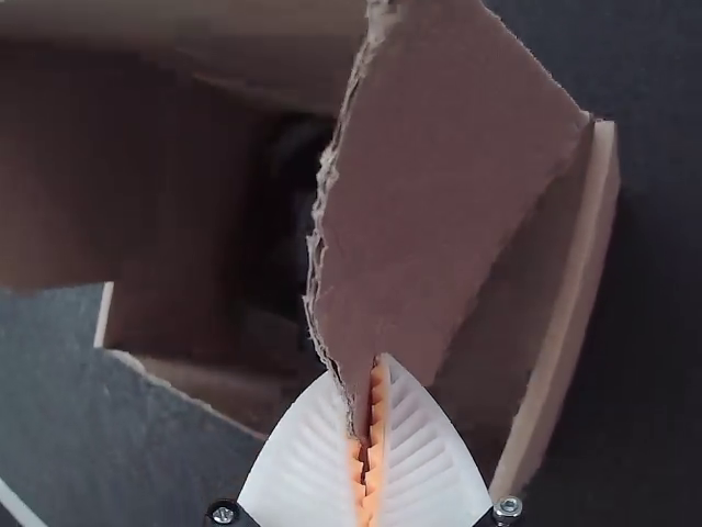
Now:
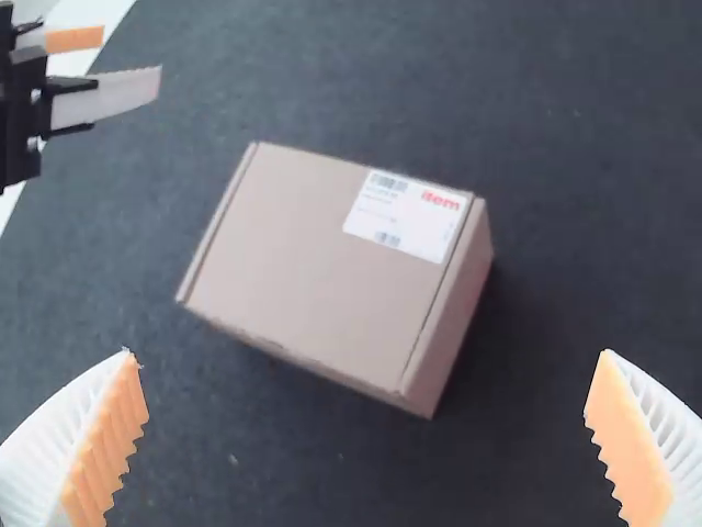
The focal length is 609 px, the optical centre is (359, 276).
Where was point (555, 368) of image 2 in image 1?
out of view
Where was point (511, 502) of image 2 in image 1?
out of view
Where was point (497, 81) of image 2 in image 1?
out of view
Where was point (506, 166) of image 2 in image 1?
[624, 31]
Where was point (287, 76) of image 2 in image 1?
out of view
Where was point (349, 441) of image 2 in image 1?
hidden
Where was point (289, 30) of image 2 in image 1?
out of view
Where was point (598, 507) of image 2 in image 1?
out of view
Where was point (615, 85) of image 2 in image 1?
out of view
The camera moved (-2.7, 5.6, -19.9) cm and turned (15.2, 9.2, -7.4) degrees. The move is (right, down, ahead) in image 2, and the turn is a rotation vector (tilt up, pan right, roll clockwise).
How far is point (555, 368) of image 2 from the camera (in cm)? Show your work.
In image 1: out of view, so can't triangulate
Depth ~ 40.0 cm
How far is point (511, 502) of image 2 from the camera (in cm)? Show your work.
In image 1: out of view, so can't triangulate
Depth ~ 37.4 cm
